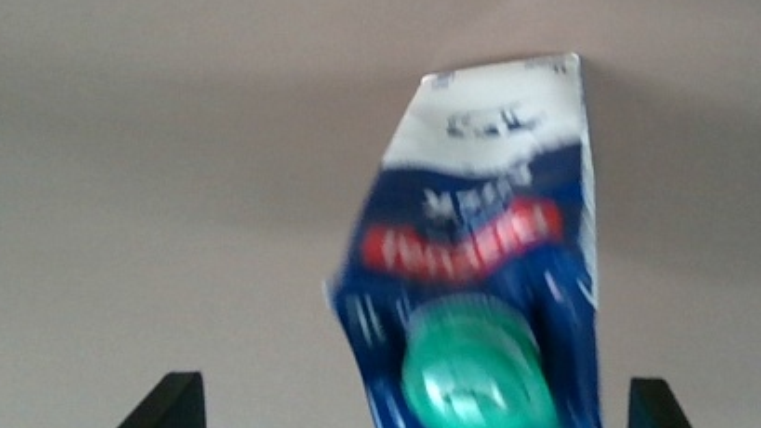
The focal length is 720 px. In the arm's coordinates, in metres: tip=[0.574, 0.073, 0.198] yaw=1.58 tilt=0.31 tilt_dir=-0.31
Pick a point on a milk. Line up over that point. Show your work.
Milk: pixel (486, 242)
Spot straight below the gripper: (433, 349)
Offset right in the picture: about 0.010 m
Offset up in the picture: about 0.007 m
Picture right, in the arm's axes = (cos(yaw), sin(yaw)) = (cos(1.58), sin(1.58)) = (-0.009, 1.000)
Picture up, in the arm's axes = (-sin(yaw), cos(yaw)) = (-1.000, -0.009)
Move = offset right * picture right + offset up * picture up = 0.010 * (-0.009, 1.000) + 0.007 * (-1.000, -0.009) = (-0.007, 0.010) m
New position = tip + move = (0.574, 0.073) + (-0.007, 0.010) = (0.567, 0.083) m
Distance to move = sqrt((-0.007)^2 + 0.010^2) = 0.012 m
Lined up to begin with (within 0.02 m)? 0.012 < 0.02, so yes
